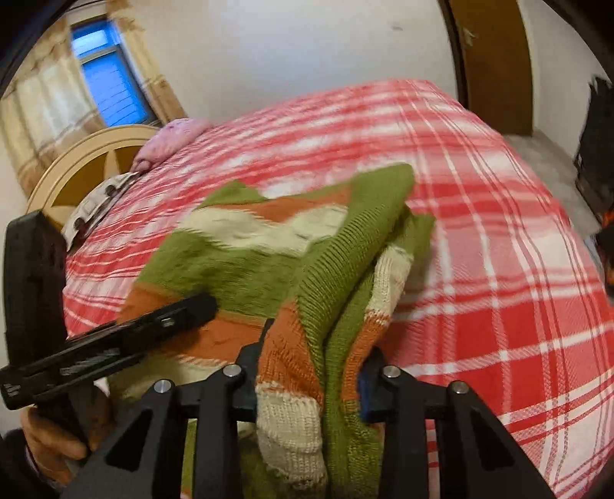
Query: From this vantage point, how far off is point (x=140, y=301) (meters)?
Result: 0.129 m.
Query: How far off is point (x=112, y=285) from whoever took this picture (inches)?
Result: 12.8 in.
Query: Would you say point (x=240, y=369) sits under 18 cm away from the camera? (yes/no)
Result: Yes.
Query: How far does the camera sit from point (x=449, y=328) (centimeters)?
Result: 12.7 cm.
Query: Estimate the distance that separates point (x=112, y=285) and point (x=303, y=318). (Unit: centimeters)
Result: 43.6 cm.
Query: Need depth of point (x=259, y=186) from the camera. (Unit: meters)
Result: 0.354 m.
